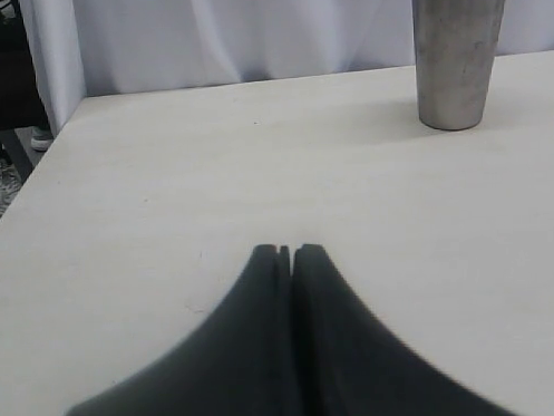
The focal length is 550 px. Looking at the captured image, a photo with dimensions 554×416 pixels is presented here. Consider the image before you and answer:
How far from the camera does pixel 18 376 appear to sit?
35.8 cm

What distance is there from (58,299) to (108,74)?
364 millimetres

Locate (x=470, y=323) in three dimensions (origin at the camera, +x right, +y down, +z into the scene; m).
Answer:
(0.119, 0.071, 0.341)

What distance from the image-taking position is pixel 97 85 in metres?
0.69

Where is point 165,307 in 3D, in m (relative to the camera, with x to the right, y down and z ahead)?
(-0.076, 0.067, 0.387)

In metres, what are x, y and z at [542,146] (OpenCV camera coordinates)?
(0.240, -0.055, 0.489)

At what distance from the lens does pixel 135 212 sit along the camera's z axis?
485mm

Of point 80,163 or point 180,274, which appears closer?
point 180,274

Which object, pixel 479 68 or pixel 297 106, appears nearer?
pixel 479 68

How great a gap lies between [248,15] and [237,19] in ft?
0.04

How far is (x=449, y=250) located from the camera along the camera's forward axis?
0.40m

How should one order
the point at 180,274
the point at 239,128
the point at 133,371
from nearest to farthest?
1. the point at 133,371
2. the point at 180,274
3. the point at 239,128

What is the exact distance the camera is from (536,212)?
1.368 feet

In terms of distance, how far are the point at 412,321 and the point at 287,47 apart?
0.42 metres

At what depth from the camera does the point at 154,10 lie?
2.073 ft

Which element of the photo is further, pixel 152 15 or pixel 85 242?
pixel 152 15

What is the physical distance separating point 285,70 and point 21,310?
412mm

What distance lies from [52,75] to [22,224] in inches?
8.96

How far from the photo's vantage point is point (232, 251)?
426 mm

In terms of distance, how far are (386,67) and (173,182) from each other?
1.054 ft

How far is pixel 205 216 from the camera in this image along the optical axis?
0.47 meters

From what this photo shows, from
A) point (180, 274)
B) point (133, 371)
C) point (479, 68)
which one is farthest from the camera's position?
point (479, 68)

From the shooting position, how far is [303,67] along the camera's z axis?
2.211 feet
